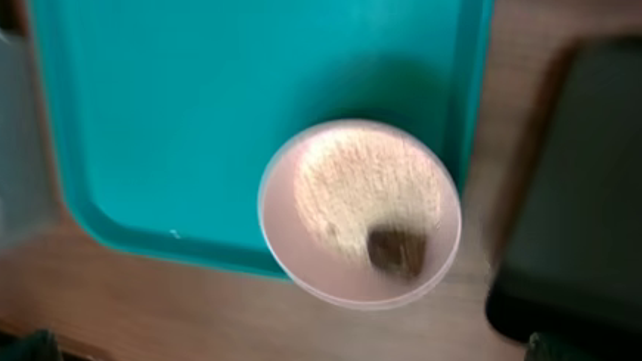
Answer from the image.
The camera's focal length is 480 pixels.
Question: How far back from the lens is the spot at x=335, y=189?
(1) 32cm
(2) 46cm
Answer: 1

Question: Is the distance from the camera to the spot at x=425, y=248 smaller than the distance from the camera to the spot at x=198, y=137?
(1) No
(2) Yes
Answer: 2

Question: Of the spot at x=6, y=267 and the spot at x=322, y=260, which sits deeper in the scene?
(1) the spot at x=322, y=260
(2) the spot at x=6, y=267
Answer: 2

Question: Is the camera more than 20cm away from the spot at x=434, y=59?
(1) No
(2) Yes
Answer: 2

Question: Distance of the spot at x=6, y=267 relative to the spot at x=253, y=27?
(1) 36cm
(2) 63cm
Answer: 1

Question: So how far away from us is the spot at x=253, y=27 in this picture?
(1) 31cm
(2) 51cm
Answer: 1

